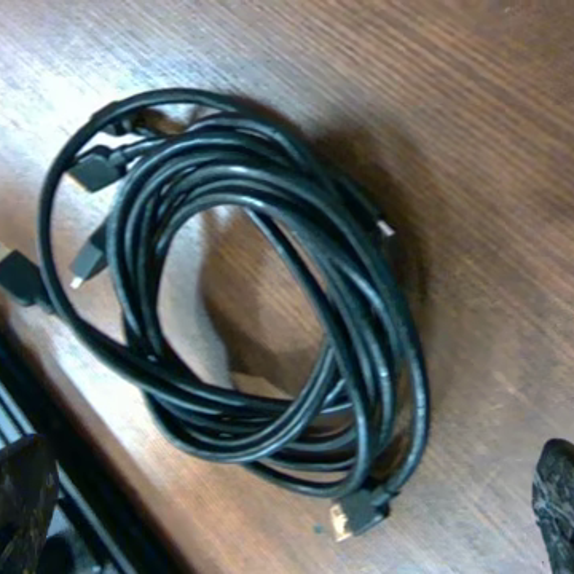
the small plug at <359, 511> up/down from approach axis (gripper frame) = Down 7.7 centimeters.
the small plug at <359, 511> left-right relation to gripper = Right.
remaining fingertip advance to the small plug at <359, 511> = 6.1 centimeters.
